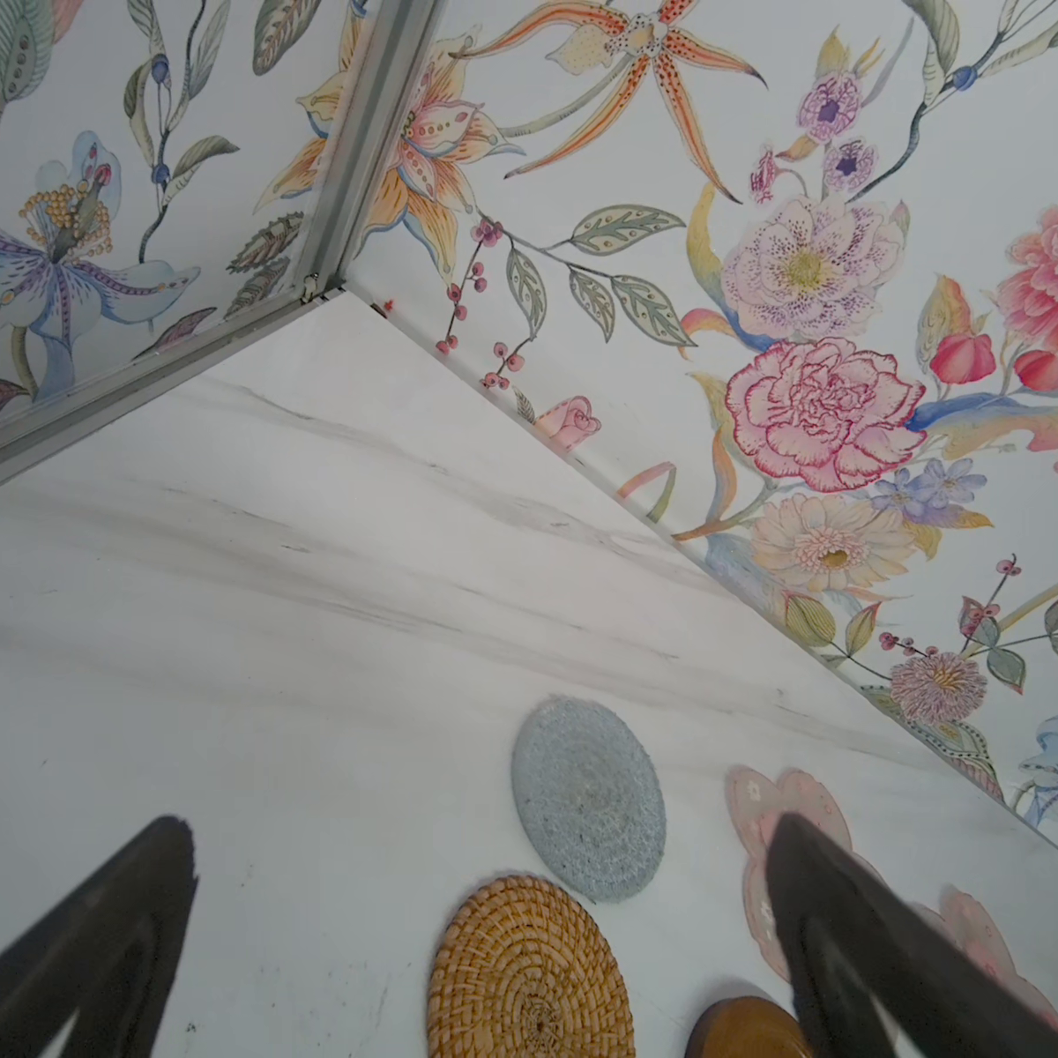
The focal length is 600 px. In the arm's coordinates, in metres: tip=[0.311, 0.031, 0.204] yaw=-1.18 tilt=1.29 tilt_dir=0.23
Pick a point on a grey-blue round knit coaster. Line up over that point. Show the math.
Grey-blue round knit coaster: pixel (586, 784)
Going straight down, the gripper lands at: (218, 1024)
Gap right in the image ≈ 0.177 m
Gap up in the image ≈ 0.111 m
Image right, in the arm's axes = (cos(yaw), sin(yaw)) = (cos(-1.18), sin(-1.18)) = (0.381, -0.925)
Image up, in the arm's axes = (-sin(yaw), cos(yaw)) = (0.925, 0.381)
Move = gap right × image right + gap up × image up = 0.177 × (0.381, -0.925) + 0.111 × (0.925, 0.381) = (0.170, -0.121) m
Goal = tip + move = (0.311, 0.031) + (0.170, -0.121) = (0.481, -0.090) m
Distance to move = √(0.170² + (-0.121)²) = 0.209 m
Lined up already (within 0.02 m)? 0.209 ≥ 0.02, so no
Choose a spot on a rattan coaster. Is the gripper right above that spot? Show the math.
Rattan coaster: pixel (527, 986)
Going straight down, the gripper lands at: (218, 1024)
Gap right in the image ≈ 0.131 m
Gap up in the image ≈ 0.018 m
Image right, in the arm's axes = (cos(yaw), sin(yaw)) = (cos(-1.18), sin(-1.18)) = (0.381, -0.925)
Image up, in the arm's axes = (-sin(yaw), cos(yaw)) = (0.925, 0.381)
Move = gap right × image right + gap up × image up = 0.131 × (0.381, -0.925) + 0.018 × (0.925, 0.381) = (0.067, -0.114) m
Goal = tip + move = (0.311, 0.031) + (0.067, -0.114) = (0.378, -0.083) m
Distance to move = √(0.067² + (-0.114)²) = 0.132 m
Lined up (within 0.02 m)? 0.132 ≥ 0.02, so no
